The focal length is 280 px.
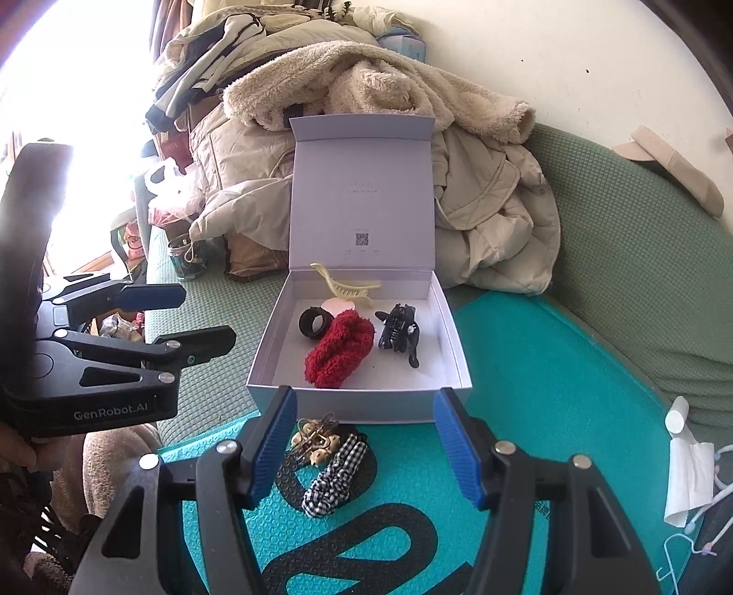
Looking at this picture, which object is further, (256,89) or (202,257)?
(202,257)

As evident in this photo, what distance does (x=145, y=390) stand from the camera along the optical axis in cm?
8.0

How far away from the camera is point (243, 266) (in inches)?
20.02

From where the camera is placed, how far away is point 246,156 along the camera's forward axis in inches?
17.04

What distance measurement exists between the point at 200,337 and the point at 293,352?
240mm

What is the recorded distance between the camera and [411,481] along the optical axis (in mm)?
244

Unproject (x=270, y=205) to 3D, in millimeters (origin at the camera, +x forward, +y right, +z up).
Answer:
(412, -150, 179)

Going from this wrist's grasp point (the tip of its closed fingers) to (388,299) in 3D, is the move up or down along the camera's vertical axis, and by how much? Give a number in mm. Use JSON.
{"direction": "up", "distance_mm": 64}

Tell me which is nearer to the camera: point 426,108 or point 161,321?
point 426,108

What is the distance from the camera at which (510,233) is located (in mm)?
419

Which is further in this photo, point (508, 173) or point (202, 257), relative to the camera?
point (202, 257)

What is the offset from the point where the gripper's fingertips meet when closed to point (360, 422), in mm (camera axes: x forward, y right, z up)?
(158, -5, -77)

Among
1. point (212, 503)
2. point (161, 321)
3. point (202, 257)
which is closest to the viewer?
point (212, 503)

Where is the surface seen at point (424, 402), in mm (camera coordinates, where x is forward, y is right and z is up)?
(267, 60, -87)

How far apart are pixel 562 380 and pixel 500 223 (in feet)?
0.923

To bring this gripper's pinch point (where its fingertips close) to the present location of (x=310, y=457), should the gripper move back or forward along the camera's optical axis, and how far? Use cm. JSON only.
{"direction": "forward", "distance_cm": 12.0}

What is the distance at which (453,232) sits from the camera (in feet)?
1.474

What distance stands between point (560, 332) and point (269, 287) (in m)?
0.524

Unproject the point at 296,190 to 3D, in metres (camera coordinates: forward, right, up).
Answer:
(0.412, -0.109, 0.203)

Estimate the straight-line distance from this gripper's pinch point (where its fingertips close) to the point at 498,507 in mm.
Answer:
84

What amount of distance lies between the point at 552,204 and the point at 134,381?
0.628 metres

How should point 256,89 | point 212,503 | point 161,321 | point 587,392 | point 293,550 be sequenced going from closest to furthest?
point 212,503 → point 293,550 → point 587,392 → point 256,89 → point 161,321

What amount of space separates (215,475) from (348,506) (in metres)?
0.215

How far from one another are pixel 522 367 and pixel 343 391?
260 millimetres

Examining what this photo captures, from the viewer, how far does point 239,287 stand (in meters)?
0.490

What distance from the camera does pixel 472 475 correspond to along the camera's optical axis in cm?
7.0

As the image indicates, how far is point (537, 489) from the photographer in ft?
0.200
